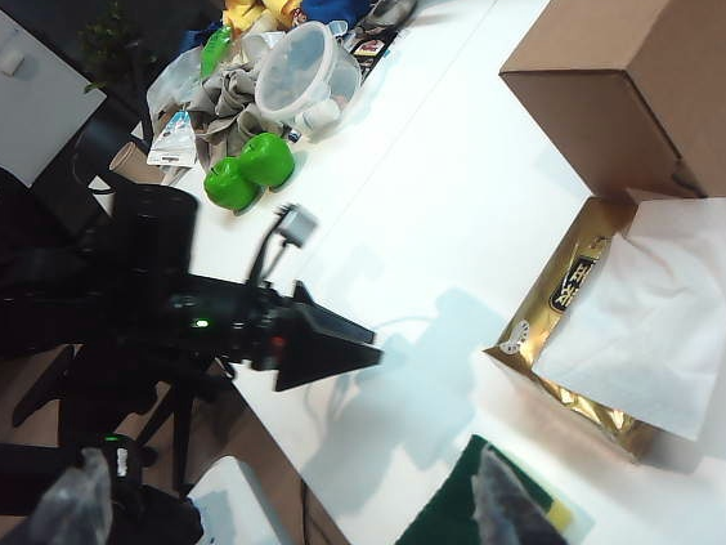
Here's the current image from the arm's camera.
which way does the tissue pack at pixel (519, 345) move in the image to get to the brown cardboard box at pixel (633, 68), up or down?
up
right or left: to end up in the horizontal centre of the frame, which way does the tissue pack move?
left
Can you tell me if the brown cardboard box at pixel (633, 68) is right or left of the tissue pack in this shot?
right
